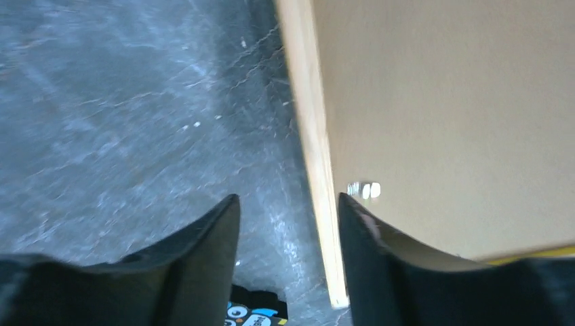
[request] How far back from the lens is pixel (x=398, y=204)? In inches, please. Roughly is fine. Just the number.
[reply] 9
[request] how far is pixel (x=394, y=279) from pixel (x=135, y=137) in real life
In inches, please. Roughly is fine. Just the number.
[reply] 7
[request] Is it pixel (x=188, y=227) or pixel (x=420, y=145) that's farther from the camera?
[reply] pixel (x=420, y=145)
